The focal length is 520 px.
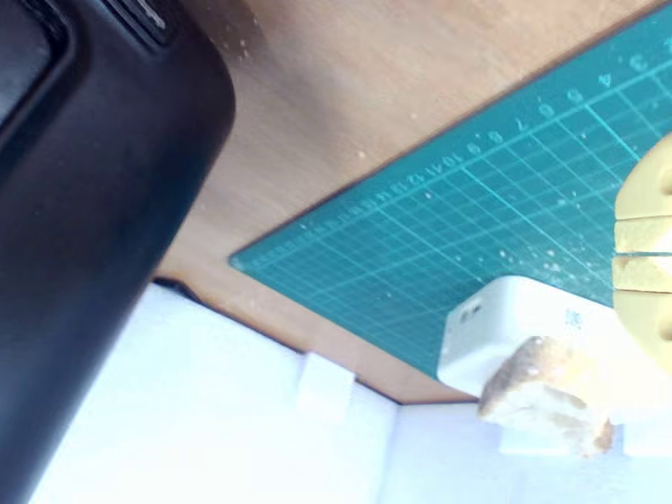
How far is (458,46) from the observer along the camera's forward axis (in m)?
0.234

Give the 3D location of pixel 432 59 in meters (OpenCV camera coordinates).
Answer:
(0.044, -0.088, 0.242)

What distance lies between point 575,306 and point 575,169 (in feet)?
0.436

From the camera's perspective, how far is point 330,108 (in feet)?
0.942

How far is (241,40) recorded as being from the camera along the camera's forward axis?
263 mm

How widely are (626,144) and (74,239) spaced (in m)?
0.242

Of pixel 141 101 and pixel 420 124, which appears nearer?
pixel 141 101

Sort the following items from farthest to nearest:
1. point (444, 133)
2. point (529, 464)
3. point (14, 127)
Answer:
1. point (529, 464)
2. point (444, 133)
3. point (14, 127)

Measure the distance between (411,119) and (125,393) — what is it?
0.412m

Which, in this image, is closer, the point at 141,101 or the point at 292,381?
the point at 141,101

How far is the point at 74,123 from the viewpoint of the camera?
0.167 meters

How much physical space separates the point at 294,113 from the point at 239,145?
0.056m

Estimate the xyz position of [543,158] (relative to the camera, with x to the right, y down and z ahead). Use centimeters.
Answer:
(10.7, -4.8, 27.4)

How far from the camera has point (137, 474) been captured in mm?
506

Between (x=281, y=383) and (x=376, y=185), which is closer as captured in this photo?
(x=376, y=185)

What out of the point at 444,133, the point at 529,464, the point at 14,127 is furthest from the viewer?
the point at 529,464

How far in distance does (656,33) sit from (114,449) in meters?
0.530

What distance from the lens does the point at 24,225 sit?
15.0 centimetres

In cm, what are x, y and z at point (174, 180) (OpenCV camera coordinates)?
(-6.3, -2.8, 20.3)

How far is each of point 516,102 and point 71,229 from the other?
0.199 meters

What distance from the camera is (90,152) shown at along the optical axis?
0.559 feet

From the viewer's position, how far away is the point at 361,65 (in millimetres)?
257

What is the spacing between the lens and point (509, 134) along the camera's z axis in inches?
10.52
